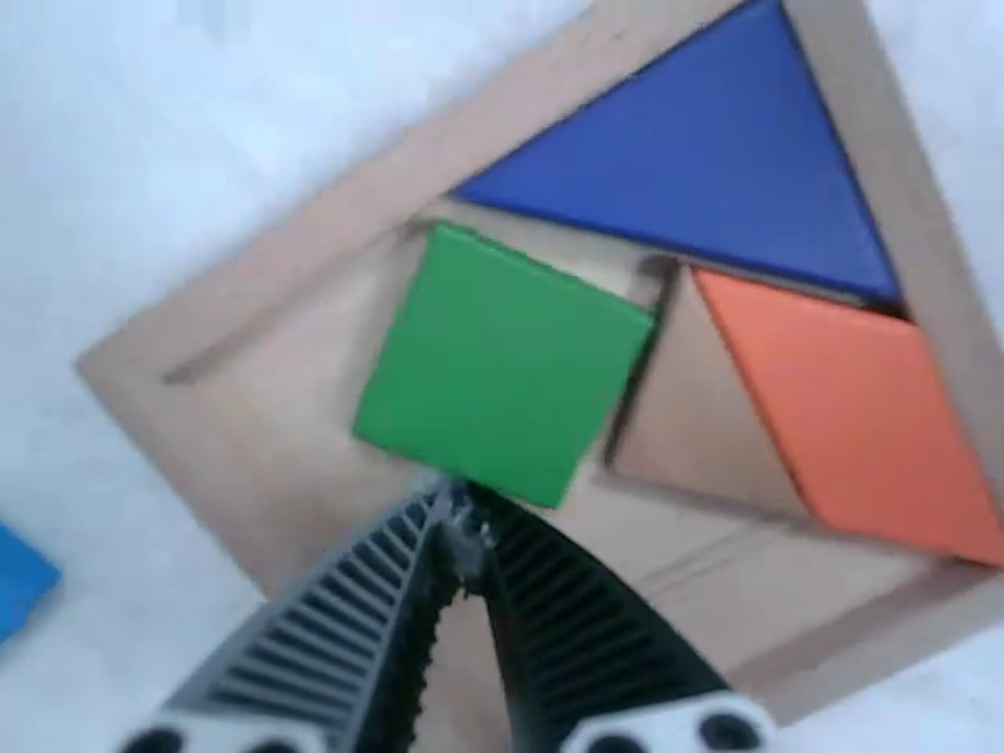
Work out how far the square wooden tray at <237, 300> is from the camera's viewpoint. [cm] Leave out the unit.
10.9
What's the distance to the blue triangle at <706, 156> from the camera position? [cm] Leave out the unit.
9.9
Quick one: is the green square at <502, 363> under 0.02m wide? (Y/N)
N.
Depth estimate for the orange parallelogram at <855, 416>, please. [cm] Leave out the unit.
11.0
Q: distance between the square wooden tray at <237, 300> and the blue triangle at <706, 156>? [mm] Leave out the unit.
72
